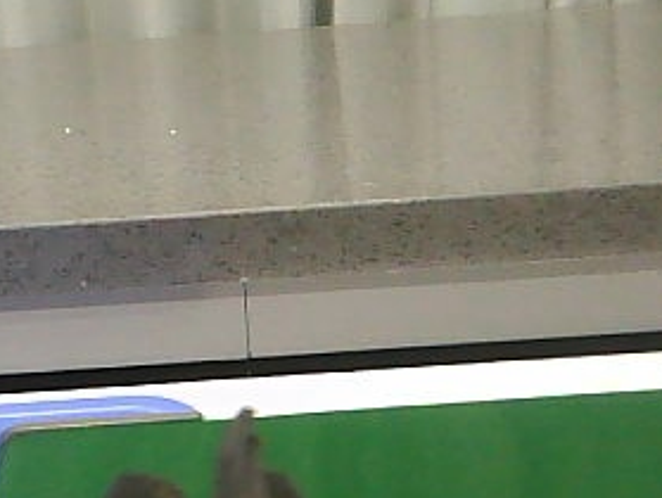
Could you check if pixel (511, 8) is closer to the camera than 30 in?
no
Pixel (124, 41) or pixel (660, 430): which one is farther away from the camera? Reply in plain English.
Pixel (124, 41), I'd say.
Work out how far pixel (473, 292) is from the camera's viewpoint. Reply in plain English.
24.8 in.
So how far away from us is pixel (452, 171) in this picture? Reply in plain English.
It's about 25.8 in away.
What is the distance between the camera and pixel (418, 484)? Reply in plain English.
15.4 in, roughly.
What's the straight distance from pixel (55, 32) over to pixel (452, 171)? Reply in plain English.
Around 23.9 in, point to point.
